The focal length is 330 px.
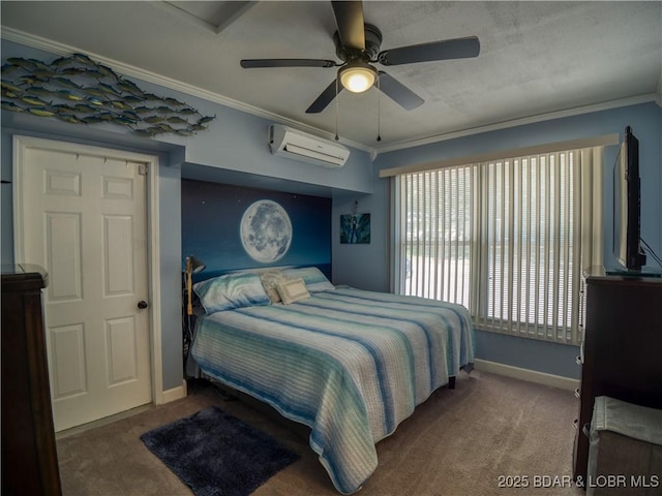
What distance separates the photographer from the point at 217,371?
263 centimetres

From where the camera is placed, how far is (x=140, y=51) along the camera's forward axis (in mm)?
2105

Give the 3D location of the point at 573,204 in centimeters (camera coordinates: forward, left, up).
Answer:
(297, -218, 40)

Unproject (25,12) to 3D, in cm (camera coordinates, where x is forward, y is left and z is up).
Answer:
(174, 161, 124)

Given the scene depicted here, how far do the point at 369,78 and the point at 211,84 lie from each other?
1396 mm

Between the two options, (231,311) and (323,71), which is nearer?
(323,71)

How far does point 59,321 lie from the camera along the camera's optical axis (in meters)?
2.38

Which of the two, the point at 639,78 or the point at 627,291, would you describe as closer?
the point at 627,291

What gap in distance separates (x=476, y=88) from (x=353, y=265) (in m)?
2.64

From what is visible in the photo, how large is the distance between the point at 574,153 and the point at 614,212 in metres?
0.65

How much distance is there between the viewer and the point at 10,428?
82 centimetres

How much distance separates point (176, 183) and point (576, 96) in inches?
137

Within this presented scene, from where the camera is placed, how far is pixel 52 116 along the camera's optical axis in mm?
2033

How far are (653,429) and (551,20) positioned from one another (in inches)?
82.3

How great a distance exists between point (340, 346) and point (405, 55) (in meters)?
1.67

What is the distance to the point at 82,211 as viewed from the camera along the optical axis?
2.46 m

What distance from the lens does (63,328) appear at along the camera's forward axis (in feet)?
7.88

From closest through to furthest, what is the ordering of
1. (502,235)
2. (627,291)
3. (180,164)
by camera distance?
(627,291) < (180,164) < (502,235)

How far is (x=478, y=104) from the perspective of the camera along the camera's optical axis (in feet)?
9.70

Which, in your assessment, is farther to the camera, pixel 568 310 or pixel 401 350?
pixel 568 310

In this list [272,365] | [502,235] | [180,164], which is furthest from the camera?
[502,235]

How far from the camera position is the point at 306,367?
2.00m

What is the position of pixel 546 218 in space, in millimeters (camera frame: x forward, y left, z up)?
(3115, -2036, 278)
